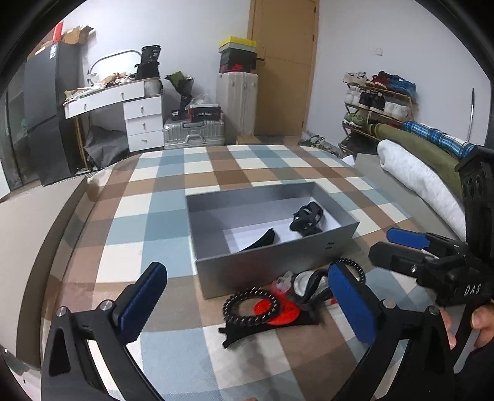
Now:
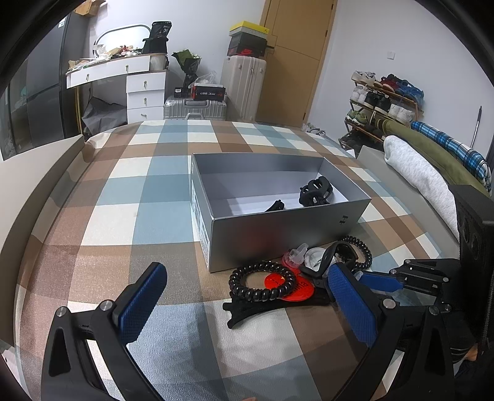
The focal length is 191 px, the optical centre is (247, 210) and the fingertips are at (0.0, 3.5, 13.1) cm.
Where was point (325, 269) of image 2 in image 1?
[312, 293]
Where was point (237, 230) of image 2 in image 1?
[224, 268]
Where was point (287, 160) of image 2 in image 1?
[278, 189]
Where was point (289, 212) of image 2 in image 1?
[275, 247]
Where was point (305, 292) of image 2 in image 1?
[291, 316]
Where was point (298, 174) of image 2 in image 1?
[291, 200]
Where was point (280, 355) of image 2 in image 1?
[271, 369]
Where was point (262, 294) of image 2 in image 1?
[249, 320]
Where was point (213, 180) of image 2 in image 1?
[206, 216]
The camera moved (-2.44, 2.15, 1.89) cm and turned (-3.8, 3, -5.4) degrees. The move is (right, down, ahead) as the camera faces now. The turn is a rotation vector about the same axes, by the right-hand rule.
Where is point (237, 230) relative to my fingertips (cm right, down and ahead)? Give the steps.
In image 1: (224, 268)
Lens distortion: too large to triangulate
Depth by eye ≈ 13.5 cm
Right of the camera = (x - centre x) * depth / focal length = (237 - 247) * 13.5 / 191 = -0.7 cm
Down from the camera = (y - centre y) * depth / focal length = (230 - 210) * 13.5 / 191 = 1.4 cm
Offset = (right, down, depth) - fingertips = (-0.7, 1.4, 13.5) - (0.0, 3.5, 13.1) = (-0.7, -2.1, 0.4) cm
Between the fingers? no
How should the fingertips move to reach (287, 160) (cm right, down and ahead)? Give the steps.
In image 1: (278, 189)
Lens distortion: too large to triangulate
Depth by eye ≈ 23.0 cm
Right of the camera ≈ 5.0 cm
Down from the camera ≈ -6.3 cm
Offset = (right, down, depth) - fingertips = (5.0, -6.3, 23.0) - (0.0, 3.5, 13.1) = (5.0, -9.8, 9.9) cm
Between the fingers? no
